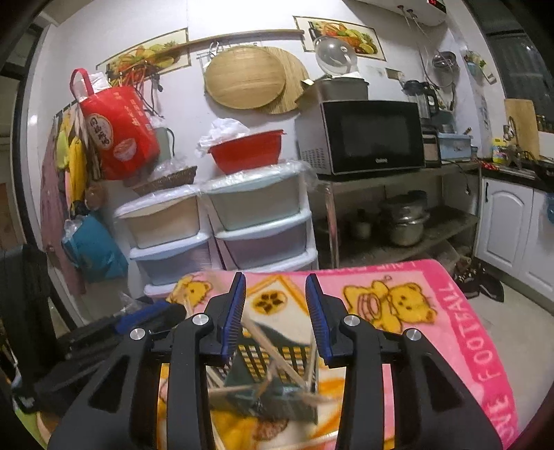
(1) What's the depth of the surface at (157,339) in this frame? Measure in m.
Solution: 0.068
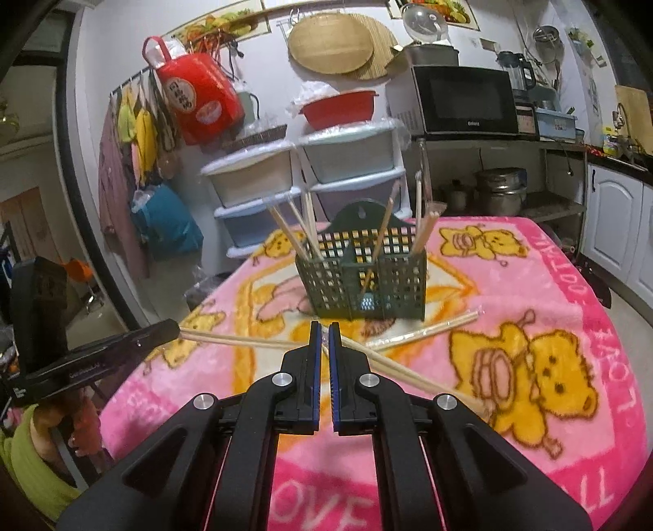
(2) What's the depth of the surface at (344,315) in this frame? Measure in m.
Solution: 0.378
